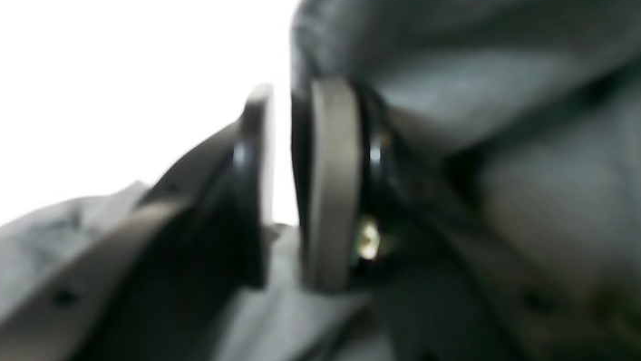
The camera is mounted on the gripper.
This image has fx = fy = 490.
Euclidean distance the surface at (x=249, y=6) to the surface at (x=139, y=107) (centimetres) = 6
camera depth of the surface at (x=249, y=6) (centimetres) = 19
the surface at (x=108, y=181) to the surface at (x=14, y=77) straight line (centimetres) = 7
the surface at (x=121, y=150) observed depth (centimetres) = 20
